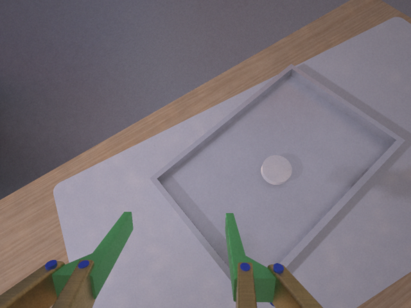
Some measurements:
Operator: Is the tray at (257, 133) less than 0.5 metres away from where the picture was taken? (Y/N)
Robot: Y
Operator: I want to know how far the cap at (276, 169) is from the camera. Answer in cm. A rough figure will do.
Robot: 27 centimetres
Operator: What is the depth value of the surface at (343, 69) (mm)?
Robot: 341 millimetres
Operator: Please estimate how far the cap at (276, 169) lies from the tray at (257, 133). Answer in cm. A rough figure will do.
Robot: 6 centimetres
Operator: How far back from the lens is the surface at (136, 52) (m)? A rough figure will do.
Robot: 1.36 metres
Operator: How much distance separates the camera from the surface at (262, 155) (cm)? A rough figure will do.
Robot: 29 centimetres
